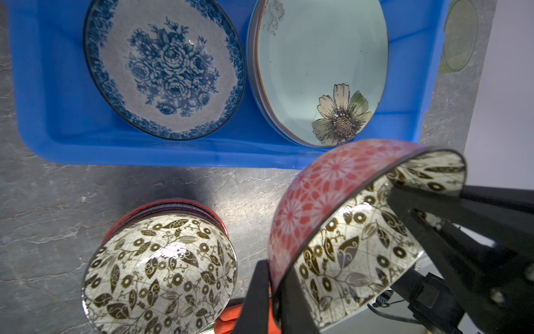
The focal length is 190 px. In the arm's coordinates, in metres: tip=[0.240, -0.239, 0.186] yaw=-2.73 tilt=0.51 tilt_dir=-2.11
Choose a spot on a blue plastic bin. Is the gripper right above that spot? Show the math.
Blue plastic bin: at (71, 128)
Going straight down, the gripper lands at: (213, 182)
Offset right in the image ~ -0.101 m
Offset up in the image ~ 0.067 m
Image right, in the arm's axes = (cos(yaw), sin(yaw)) = (cos(-2.73), sin(-2.73)) = (-0.916, -0.400)
Image up, in the arm's axes = (-sin(yaw), cos(yaw)) = (0.400, -0.916)
Move = offset right * image right + offset up * image up = -0.101 * (-0.916, -0.400) + 0.067 * (0.400, -0.916) = (0.119, -0.021) m
Target = tip + move = (0.240, -0.239) + (0.119, -0.021) = (0.359, -0.260) m
Distance to move = sqrt(0.119**2 + (-0.021)**2) = 0.121 m
Lined up (within 0.02 m)? 0.121 >= 0.02, so no
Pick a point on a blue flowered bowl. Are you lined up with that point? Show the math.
Blue flowered bowl: at (165, 58)
Going straight down, the gripper lands at: (213, 182)
Offset right in the image ~ -0.043 m
Offset up in the image ~ 0.131 m
Image right, in the arm's axes = (cos(yaw), sin(yaw)) = (cos(-2.73), sin(-2.73)) = (-0.916, -0.400)
Image up, in the arm's axes = (-sin(yaw), cos(yaw)) = (0.400, -0.916)
Move = offset right * image right + offset up * image up = -0.043 * (-0.916, -0.400) + 0.131 * (0.400, -0.916) = (0.092, -0.103) m
Target = tip + move = (0.240, -0.239) + (0.092, -0.103) = (0.332, -0.342) m
Distance to move = sqrt(0.092**2 + (-0.103)**2) = 0.138 m
Lined up (within 0.02 m)? 0.138 >= 0.02, so no
